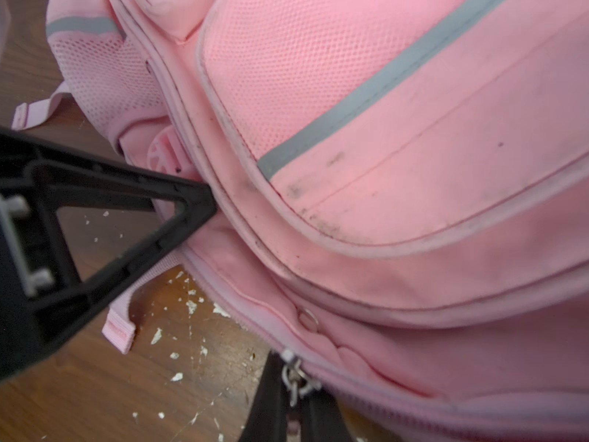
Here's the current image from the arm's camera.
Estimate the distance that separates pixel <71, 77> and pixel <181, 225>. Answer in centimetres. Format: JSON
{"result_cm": 13.5}
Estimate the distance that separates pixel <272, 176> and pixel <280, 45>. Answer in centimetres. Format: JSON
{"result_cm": 5.3}
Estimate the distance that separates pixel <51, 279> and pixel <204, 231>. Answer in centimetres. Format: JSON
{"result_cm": 6.1}
